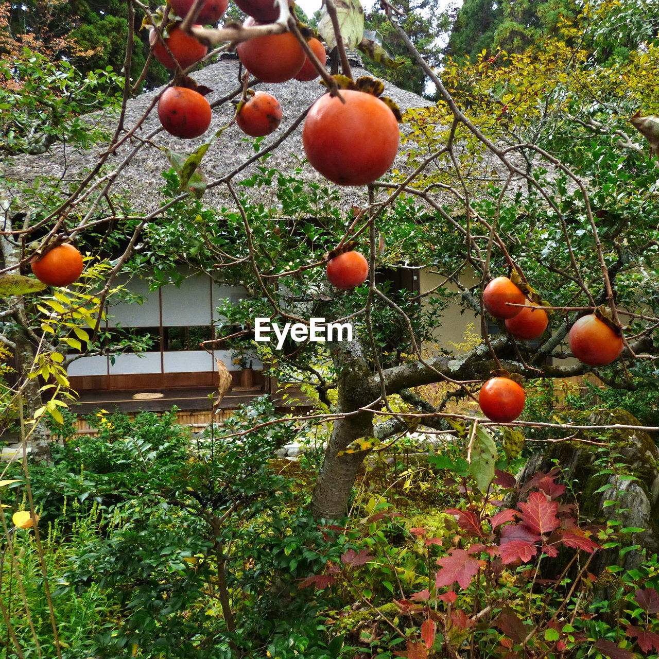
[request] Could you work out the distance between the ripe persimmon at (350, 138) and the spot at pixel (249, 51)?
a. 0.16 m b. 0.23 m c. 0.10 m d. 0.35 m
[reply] c. 0.10 m
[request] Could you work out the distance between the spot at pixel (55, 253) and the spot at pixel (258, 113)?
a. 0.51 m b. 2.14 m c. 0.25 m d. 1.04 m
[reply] c. 0.25 m
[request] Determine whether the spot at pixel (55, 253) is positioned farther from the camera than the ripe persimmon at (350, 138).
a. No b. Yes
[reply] b. Yes
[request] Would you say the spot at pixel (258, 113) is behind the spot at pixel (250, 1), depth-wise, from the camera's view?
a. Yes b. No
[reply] a. Yes
